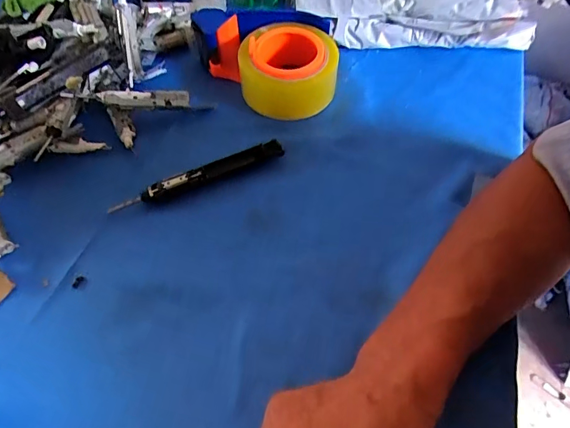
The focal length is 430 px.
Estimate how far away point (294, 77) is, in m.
0.429
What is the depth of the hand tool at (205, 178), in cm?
40.4
